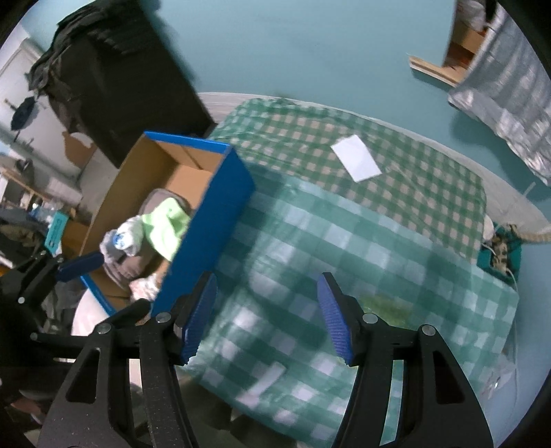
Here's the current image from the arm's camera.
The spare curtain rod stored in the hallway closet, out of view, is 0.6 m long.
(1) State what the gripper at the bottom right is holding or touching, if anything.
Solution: Nothing; its jaws are open and empty.
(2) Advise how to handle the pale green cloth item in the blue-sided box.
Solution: Pinch a loose fold of the fabric and lift it slowly so it doesn't drag out the items around it.
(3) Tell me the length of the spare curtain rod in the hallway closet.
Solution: The spare curtain rod is 0.6 m long.
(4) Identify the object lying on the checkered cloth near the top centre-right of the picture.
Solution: It is a flat white rectangular piece that looks like paper or folded cloth.
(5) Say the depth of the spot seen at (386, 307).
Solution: About 0.252 m.
